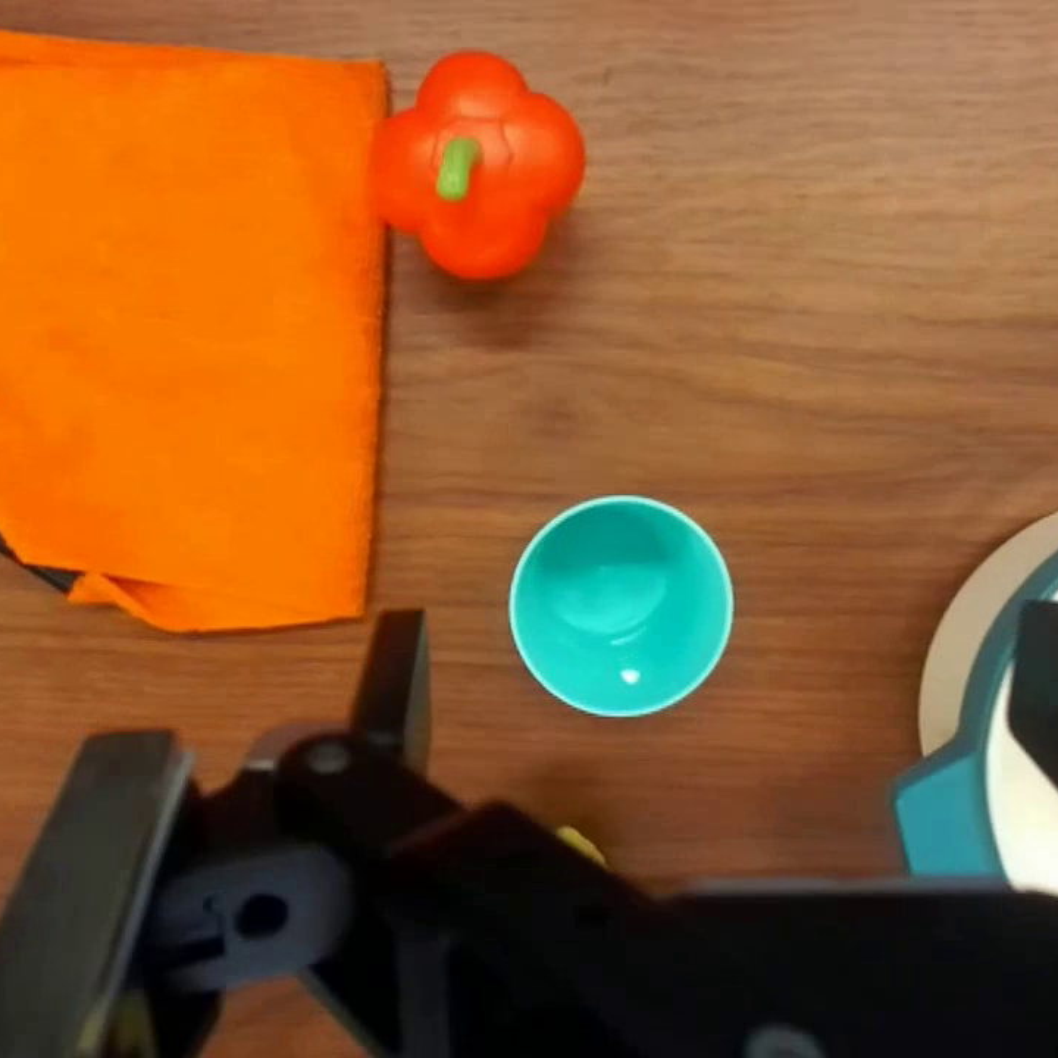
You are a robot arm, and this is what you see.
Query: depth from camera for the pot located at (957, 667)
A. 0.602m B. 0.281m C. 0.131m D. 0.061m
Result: B. 0.281m
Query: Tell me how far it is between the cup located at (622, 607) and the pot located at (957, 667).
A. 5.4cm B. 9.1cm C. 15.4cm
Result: B. 9.1cm
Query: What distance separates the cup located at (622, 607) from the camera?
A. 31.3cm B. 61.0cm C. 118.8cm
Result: A. 31.3cm
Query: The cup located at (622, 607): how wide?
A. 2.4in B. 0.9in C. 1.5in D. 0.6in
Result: A. 2.4in
